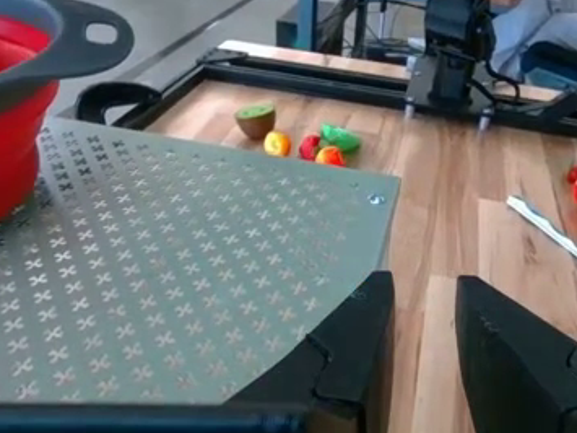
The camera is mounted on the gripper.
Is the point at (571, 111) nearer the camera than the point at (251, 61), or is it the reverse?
point at (571, 111)
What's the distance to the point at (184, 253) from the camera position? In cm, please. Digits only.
24.9
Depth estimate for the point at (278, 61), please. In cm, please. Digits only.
85.0
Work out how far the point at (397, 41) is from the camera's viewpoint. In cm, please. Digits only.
291.3
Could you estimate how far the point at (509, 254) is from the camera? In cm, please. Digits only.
48.2
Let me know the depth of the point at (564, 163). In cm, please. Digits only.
62.8
